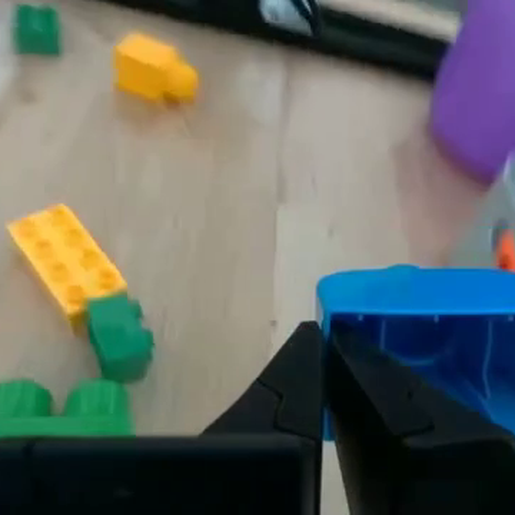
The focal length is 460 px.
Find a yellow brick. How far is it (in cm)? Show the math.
Pixel: (75, 269)
Edges: (40, 280), (95, 241)
Apparent size = sqrt((95 - 40)^2 + (280 - 241)^2) = 67 px
Actual size ≈ 3.2 cm
Depth = focal length * actual size / apparent size = 460 * 3.2 / 67 = 22.0 cm
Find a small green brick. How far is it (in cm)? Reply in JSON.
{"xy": [46, 27], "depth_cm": 34.0}
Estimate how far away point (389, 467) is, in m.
0.060
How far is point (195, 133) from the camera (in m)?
0.339
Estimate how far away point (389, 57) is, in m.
0.450
